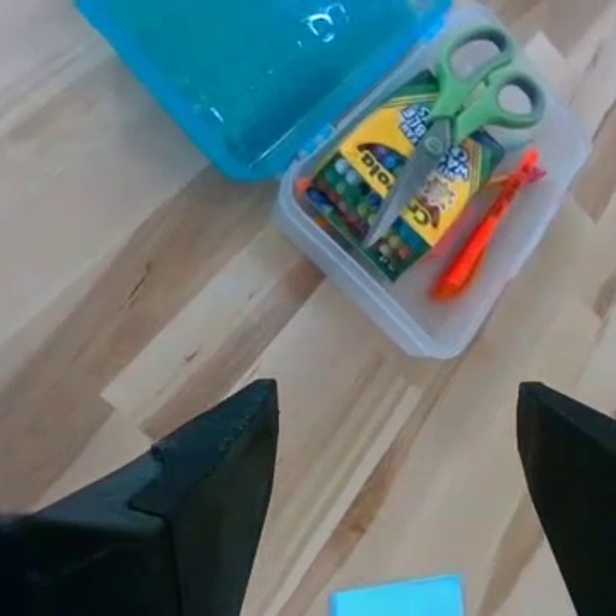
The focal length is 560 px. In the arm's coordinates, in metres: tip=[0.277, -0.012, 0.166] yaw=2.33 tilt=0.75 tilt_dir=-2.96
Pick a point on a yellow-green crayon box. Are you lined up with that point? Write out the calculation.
Yellow-green crayon box: pixel (356, 177)
Where the gripper would land, going straight down: (212, 439)
Gap right in the picture ~ 0.058 m
Gap up in the picture ~ 0.134 m
Picture right, in the arm's axes = (cos(yaw), sin(yaw)) = (cos(2.33), sin(2.33)) = (-0.688, 0.725)
Picture up, in the arm's axes = (-sin(yaw), cos(yaw)) = (-0.725, -0.688)
Move = gap right * picture right + gap up * picture up = 0.058 * (-0.688, 0.725) + 0.134 * (-0.725, -0.688) = (-0.137, -0.050) m
Target = tip + move = (0.277, -0.012) + (-0.137, -0.050) = (0.140, -0.062) m
Distance to move = sqrt((-0.137)**2 + (-0.050)**2) = 0.146 m
Lined up (within 0.02 m)? 0.146 >= 0.02, so no
